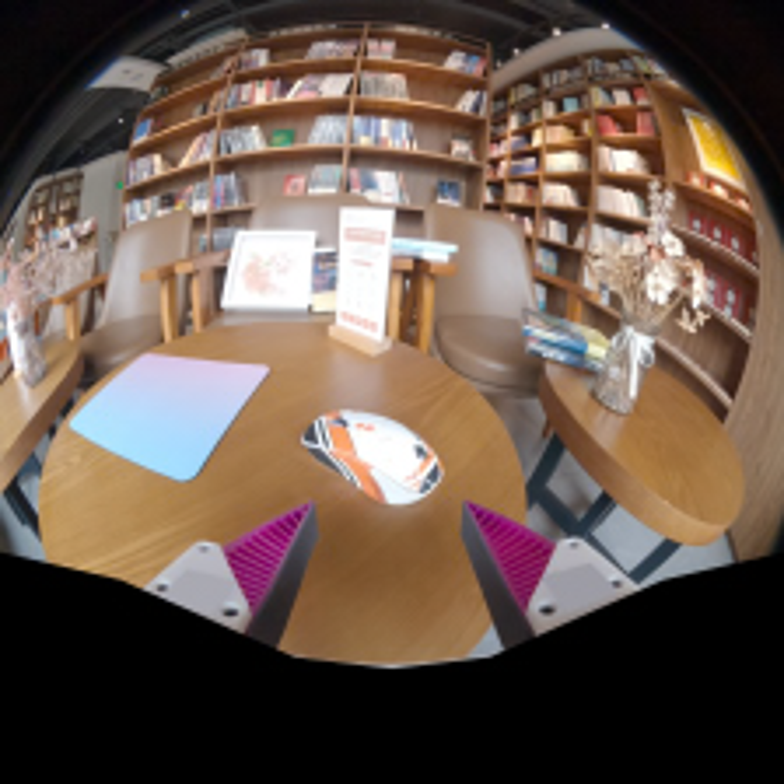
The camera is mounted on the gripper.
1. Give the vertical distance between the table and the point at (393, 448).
3.5 cm
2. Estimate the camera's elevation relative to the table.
20.0 cm
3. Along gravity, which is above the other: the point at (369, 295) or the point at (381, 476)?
the point at (369, 295)
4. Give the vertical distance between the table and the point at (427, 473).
2.4 cm
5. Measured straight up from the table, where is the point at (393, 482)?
1.9 cm
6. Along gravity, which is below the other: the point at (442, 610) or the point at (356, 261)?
the point at (442, 610)
